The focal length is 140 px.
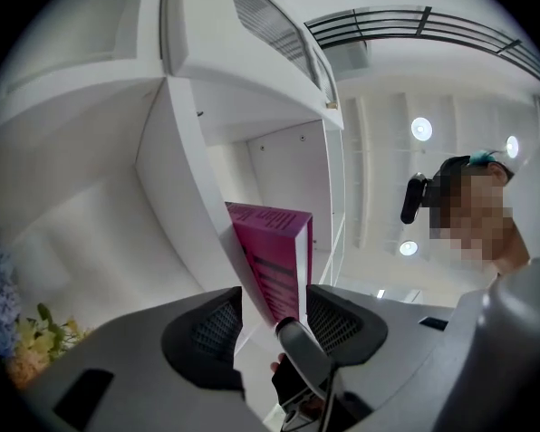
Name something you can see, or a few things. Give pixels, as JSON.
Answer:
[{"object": "book", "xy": [273, 263]}]

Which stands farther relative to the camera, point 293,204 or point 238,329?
point 293,204

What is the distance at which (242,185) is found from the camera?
0.416m

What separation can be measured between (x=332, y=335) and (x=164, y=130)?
0.170 meters

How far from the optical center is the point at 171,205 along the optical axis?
133mm

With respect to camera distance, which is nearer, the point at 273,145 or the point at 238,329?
the point at 238,329

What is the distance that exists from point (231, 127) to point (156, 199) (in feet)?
0.554

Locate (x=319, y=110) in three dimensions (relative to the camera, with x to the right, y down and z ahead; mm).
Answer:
(91, -201, 213)

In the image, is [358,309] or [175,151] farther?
[175,151]

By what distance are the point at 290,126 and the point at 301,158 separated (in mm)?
87

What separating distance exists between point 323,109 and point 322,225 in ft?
1.003

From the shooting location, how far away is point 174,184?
0.102 meters

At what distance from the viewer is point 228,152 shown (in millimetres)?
363

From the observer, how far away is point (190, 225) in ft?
0.396

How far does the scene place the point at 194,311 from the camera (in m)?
0.054

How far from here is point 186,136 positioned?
0.069 metres

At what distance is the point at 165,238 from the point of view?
250 millimetres

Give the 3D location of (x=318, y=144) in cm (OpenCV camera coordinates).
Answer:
(11.4, -17.2, 29.6)
